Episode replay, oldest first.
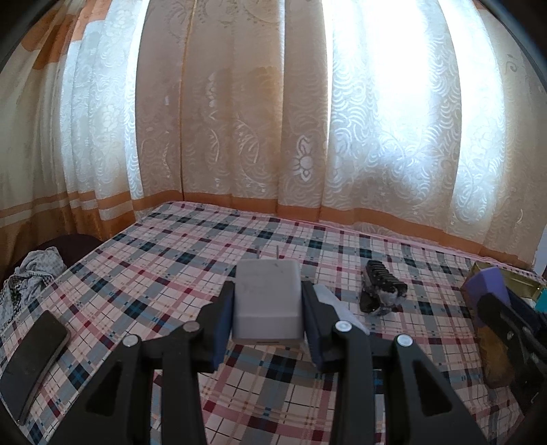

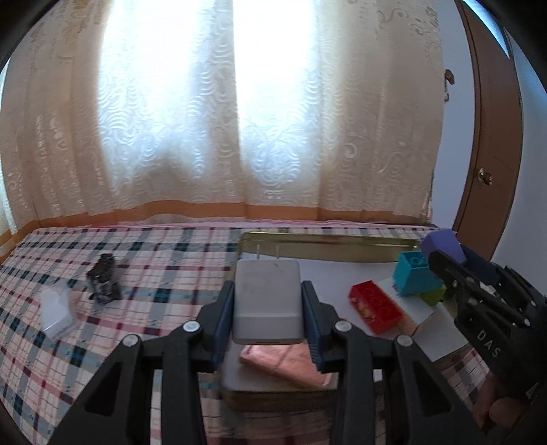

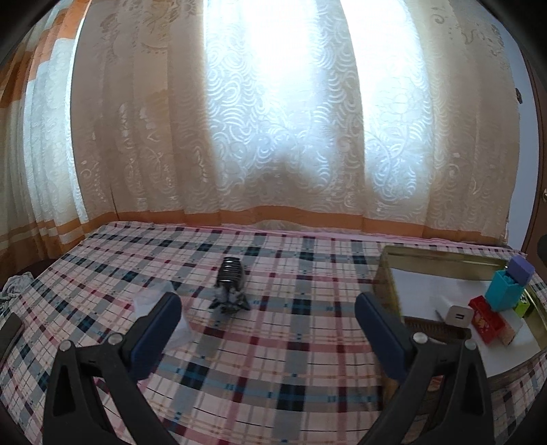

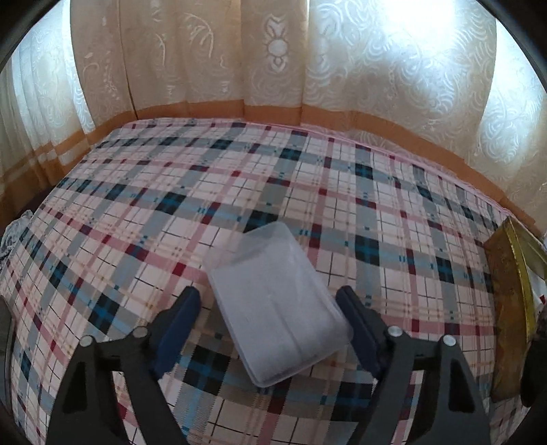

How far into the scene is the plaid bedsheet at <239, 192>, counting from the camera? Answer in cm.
17.9 cm
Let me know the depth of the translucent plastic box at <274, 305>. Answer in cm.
9.6 cm
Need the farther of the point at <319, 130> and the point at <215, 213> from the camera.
the point at <319, 130>
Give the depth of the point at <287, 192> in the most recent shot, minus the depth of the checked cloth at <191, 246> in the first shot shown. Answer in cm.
-12.7 cm
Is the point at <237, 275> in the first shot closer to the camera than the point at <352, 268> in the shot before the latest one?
yes
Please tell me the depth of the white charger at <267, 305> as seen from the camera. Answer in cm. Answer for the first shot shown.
10.2 cm
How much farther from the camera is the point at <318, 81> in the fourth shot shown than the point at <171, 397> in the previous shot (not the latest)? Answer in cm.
8.5 cm
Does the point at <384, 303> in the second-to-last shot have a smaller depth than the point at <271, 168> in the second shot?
yes
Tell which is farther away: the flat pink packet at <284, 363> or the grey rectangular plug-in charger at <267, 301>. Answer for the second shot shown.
the flat pink packet
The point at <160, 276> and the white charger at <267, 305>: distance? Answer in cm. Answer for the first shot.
19.5 cm
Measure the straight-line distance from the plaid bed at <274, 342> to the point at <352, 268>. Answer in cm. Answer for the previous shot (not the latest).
16.5 cm
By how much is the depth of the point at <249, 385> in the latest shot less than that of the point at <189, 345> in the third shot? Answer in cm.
8.4 cm
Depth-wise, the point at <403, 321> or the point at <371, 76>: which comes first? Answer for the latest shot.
the point at <403, 321>
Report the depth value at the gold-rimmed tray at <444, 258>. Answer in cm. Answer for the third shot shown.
21.7 cm
